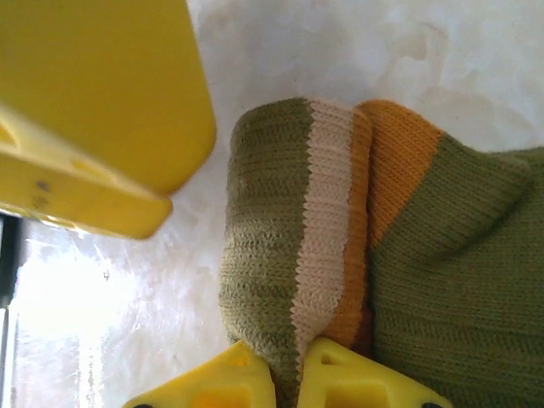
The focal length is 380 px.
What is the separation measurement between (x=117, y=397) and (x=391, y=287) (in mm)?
129

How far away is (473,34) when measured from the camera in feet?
0.388

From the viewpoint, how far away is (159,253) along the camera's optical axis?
172 millimetres

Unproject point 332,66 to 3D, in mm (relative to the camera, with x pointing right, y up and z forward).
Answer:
(23, 52, 147)

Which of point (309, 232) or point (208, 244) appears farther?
point (208, 244)

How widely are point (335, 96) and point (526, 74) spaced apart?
59 mm

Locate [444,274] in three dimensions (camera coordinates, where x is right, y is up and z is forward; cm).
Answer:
(4.5, -1.8, 9.8)

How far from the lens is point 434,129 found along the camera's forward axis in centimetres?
10.6

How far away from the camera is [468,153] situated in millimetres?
100

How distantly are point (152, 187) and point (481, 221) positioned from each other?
8.0cm

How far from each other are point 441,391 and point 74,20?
0.103m

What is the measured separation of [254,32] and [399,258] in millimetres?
131

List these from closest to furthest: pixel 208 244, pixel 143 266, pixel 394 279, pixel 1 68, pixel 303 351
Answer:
pixel 1 68
pixel 303 351
pixel 394 279
pixel 208 244
pixel 143 266

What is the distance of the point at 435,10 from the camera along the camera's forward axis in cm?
12.9

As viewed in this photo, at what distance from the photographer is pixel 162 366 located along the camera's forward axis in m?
0.150

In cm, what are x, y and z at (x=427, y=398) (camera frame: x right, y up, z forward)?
(2.7, -3.4, 6.4)

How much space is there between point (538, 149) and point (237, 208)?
3.10 inches

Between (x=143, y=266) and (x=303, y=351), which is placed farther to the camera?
(x=143, y=266)

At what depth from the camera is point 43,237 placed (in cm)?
24.6

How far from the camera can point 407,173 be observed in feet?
0.351

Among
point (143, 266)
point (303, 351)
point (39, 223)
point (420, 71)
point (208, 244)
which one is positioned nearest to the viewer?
point (303, 351)

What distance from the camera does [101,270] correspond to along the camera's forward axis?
0.641 feet

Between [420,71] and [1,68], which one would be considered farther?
[420,71]
